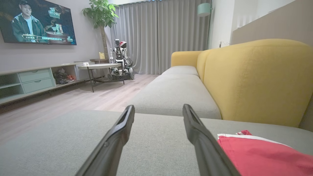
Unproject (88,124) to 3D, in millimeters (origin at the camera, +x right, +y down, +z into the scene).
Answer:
(-257, 137, 456)

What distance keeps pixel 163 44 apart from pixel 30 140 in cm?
383.6

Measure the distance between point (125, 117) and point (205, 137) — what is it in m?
0.057

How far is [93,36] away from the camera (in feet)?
10.722

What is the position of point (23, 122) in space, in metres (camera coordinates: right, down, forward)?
(-1.446, 0.373, 1.247)

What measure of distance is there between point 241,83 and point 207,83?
751 millimetres

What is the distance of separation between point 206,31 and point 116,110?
3.281 metres

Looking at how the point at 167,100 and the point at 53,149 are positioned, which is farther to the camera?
the point at 167,100

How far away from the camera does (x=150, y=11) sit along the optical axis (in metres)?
3.696

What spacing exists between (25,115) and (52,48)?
142.5cm

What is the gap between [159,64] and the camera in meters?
4.031

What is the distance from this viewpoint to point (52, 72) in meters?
2.191

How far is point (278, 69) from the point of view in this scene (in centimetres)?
45.8

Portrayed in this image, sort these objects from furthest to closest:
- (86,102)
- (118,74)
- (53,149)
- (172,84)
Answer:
(118,74) > (86,102) > (172,84) > (53,149)

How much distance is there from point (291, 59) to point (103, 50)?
3.943 metres

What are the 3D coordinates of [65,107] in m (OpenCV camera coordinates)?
(-1.224, 0.258, 1.597)

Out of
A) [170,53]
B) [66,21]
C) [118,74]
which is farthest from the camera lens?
[170,53]

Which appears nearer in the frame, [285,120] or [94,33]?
[285,120]

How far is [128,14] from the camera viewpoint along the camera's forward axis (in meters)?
3.884

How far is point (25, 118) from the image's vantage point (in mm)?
1338

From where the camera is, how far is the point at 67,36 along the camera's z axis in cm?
248.1

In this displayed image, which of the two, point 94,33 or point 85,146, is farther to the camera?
point 94,33

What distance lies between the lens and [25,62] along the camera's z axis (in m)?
1.865
